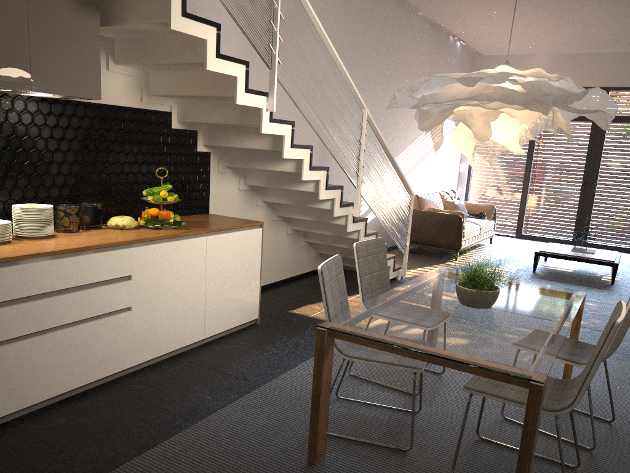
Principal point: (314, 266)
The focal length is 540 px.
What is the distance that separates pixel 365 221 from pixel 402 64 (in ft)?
11.4

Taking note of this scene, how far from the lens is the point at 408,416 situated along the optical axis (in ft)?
10.6

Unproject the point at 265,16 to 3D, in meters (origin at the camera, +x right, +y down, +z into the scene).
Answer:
(-0.33, -1.64, 3.58)

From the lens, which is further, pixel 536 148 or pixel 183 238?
pixel 536 148

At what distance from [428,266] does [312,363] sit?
4.06m

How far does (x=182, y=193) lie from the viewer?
14.7 feet

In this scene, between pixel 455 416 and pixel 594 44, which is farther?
pixel 594 44

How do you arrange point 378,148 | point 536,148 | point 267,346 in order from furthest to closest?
point 536,148 → point 378,148 → point 267,346

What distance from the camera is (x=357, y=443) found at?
288cm

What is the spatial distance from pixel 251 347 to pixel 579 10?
607cm

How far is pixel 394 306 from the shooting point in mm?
2924

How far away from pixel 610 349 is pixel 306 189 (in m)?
2.77

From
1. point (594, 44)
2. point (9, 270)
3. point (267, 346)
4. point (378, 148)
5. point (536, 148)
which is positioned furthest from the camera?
point (536, 148)

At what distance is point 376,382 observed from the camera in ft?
11.9

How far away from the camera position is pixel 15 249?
9.51 ft

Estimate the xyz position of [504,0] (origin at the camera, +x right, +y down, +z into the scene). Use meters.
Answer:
(2.32, -3.25, 6.67)

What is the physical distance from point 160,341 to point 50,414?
89 cm

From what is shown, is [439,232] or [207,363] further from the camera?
[439,232]

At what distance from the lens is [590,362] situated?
255cm

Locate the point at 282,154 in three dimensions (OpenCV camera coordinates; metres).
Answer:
(-0.27, -0.93, 4.54)

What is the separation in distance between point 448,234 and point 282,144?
459 cm

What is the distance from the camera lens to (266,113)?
385 cm

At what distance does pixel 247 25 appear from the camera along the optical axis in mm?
3442
